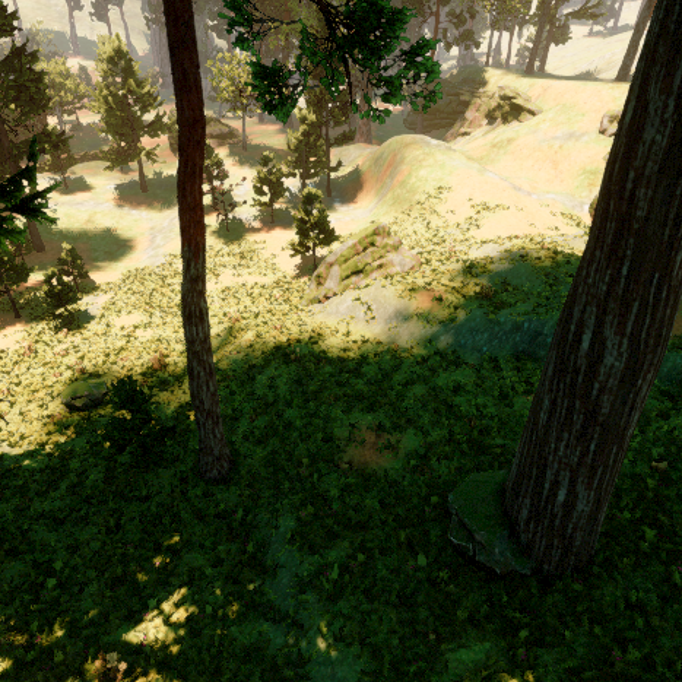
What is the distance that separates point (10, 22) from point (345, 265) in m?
26.4

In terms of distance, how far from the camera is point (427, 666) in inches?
347

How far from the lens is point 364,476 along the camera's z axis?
13360 millimetres

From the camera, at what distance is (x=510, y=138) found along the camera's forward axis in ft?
137

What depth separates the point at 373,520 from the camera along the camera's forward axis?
12.1 metres

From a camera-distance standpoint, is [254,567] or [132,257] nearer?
[254,567]

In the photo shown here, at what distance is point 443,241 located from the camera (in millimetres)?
32461

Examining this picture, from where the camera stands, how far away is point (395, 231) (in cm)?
3601

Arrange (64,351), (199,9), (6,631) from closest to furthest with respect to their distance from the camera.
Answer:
(6,631) < (64,351) < (199,9)

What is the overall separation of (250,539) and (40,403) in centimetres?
1275

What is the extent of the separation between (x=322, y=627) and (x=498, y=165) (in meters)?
40.4

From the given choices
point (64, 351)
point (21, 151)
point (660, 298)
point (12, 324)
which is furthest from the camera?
point (21, 151)

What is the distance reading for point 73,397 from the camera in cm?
1817

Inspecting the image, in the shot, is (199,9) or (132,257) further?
(199,9)

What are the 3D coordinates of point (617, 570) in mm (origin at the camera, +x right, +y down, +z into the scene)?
(5860, 4829, 10438)

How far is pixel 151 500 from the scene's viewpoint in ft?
46.2

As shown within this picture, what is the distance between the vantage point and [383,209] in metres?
39.5

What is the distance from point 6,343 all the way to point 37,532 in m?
17.1

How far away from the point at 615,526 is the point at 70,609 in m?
12.6

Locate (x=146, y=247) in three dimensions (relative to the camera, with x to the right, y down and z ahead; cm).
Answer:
(-1643, -800, 3866)

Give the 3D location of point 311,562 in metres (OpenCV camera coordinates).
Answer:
(-0.69, 5.06, 11.14)

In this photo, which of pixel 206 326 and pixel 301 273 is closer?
pixel 206 326

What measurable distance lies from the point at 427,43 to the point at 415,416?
1082 centimetres
